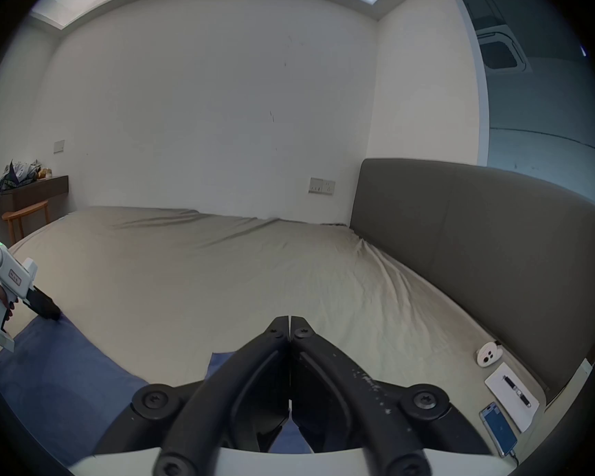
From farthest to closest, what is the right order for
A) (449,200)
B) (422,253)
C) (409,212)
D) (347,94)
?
1. (347,94)
2. (409,212)
3. (422,253)
4. (449,200)

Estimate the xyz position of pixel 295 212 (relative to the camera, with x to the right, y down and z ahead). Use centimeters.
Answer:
(-1.2, -17.0, 128.0)

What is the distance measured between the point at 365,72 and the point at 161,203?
168.2cm

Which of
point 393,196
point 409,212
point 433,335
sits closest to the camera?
point 433,335

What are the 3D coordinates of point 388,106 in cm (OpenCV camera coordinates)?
(58.7, -83.5, 97.6)

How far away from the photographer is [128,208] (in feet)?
3.116

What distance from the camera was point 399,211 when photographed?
877mm

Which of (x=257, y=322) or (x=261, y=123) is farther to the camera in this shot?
(x=261, y=123)

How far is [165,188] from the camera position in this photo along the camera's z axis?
3.319 feet

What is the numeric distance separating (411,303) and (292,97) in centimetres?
124.7

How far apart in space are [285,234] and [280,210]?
305mm

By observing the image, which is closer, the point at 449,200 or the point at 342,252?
the point at 449,200

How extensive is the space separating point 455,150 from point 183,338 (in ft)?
3.584

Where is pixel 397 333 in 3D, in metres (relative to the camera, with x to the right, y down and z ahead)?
(0.252, 0.241, 0.414)

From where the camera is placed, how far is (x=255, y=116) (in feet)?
3.299

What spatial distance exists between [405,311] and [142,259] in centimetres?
85.7

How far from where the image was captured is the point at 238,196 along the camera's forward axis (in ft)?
3.786

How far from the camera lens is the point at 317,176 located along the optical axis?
4.030ft

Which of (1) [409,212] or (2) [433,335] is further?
(1) [409,212]

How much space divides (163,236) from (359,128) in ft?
4.379

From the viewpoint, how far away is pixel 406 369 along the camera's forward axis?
0.305 metres

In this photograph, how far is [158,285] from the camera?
430 millimetres

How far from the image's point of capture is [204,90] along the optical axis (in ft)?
2.832
